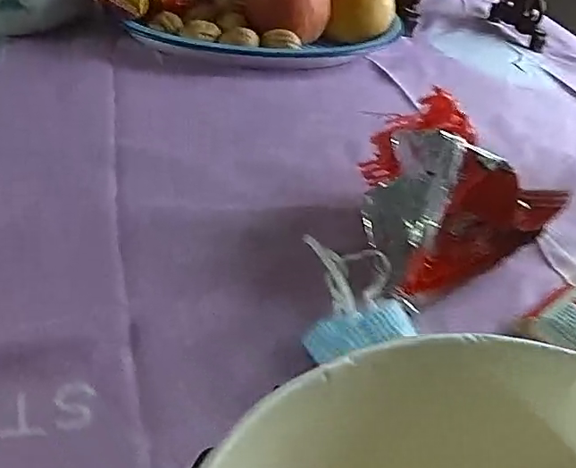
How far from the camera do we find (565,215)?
1.137ft

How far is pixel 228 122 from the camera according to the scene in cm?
38.2

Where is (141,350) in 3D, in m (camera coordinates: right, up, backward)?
(-0.065, -0.048, -0.228)

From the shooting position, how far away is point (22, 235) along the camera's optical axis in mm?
272

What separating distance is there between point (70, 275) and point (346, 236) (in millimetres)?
149

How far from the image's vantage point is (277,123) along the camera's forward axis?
0.39m

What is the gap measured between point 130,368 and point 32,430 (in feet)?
0.17

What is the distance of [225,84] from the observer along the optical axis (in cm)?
42.8

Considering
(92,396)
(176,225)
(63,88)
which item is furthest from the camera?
(63,88)

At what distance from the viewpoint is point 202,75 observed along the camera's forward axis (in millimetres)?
437

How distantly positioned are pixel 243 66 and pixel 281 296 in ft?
0.86

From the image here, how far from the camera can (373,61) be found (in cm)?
51.3

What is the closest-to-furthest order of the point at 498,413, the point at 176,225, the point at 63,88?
the point at 498,413 → the point at 176,225 → the point at 63,88

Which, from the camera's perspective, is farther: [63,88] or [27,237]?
[63,88]

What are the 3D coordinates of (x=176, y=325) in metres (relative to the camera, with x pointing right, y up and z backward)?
(-0.051, -0.039, -0.240)

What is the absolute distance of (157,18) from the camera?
0.46 metres

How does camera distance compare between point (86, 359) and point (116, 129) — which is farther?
point (116, 129)

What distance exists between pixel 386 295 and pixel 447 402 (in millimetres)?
175

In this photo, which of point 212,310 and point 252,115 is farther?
point 252,115

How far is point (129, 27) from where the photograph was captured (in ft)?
1.47

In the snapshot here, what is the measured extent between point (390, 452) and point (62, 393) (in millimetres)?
159

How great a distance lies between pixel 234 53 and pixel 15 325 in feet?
0.93

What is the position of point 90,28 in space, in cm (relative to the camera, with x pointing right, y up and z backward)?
(-20.8, 19.9, -50.0)
